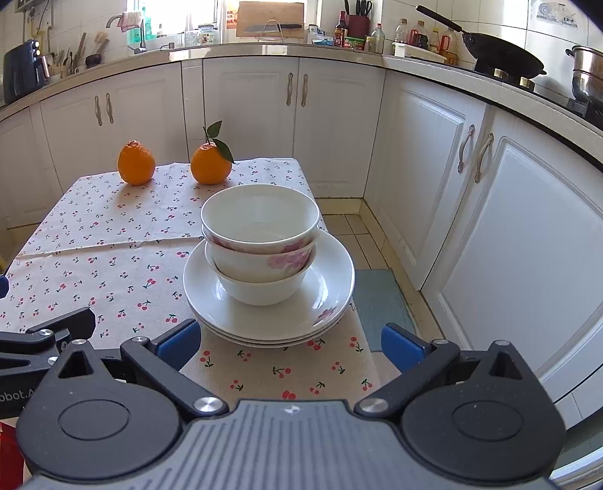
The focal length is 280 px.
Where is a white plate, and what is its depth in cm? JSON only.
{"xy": [323, 295], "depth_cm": 29.2}
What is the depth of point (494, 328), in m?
0.573
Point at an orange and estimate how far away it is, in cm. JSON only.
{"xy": [135, 162], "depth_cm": 47.5}
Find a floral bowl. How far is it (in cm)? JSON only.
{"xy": [239, 266], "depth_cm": 22.9}
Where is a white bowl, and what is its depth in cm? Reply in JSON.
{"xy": [252, 218], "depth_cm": 28.4}
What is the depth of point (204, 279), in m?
0.301
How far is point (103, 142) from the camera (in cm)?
98.5
